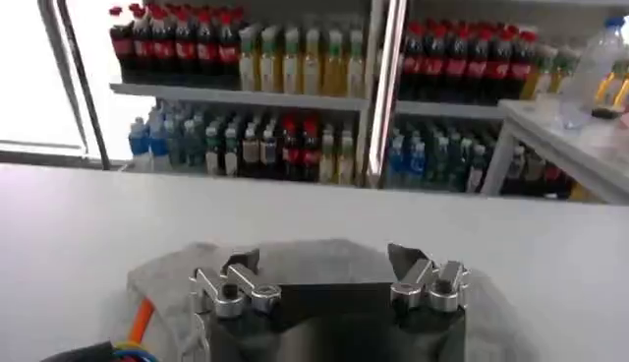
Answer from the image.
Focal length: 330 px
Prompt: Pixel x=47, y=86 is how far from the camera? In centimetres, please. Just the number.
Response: 186.3

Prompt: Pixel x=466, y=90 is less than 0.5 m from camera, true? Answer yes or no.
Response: No

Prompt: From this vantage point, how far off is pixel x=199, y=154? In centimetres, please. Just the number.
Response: 123.3

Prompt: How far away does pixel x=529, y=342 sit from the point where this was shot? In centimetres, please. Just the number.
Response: 23.9

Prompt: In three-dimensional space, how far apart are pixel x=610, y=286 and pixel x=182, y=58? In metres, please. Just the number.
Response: 1.184

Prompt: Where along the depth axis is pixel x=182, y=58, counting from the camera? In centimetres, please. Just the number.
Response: 107.8

